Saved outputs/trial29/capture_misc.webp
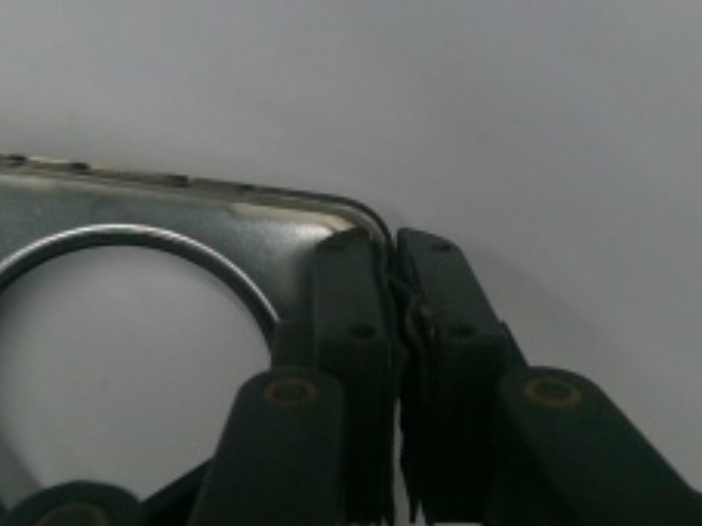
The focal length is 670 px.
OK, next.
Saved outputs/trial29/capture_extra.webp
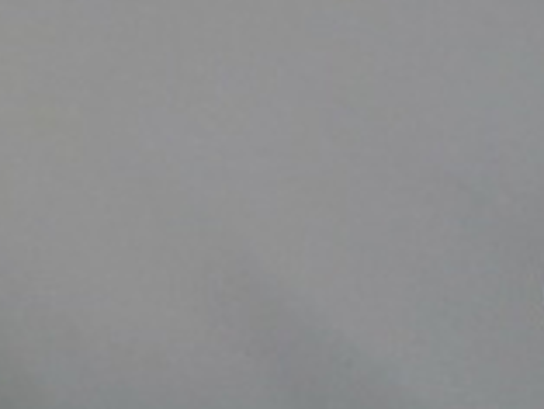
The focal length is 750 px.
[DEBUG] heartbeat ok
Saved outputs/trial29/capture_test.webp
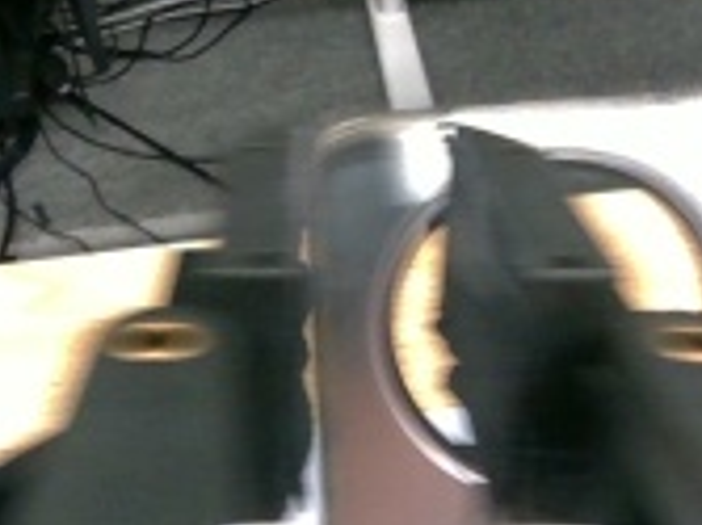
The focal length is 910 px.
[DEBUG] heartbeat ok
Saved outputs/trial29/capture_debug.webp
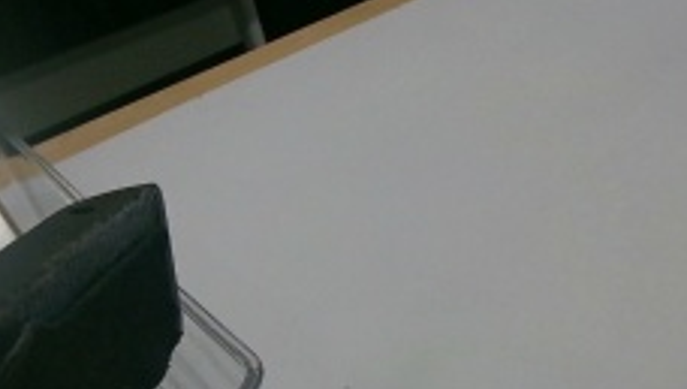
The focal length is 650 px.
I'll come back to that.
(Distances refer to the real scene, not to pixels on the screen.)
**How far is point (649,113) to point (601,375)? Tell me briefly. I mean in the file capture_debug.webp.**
Approximately 0.190 metres.

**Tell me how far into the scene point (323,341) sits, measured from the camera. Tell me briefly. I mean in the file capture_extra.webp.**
The camera is 0.191 metres from point (323,341).

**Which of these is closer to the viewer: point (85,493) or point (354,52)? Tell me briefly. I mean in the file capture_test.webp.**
The closer one is point (85,493).

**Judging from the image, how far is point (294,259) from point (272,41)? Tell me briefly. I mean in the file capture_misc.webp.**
0.041 metres

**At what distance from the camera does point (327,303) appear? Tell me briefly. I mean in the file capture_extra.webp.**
The camera is 0.200 metres from point (327,303).

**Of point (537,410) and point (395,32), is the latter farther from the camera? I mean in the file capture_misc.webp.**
yes

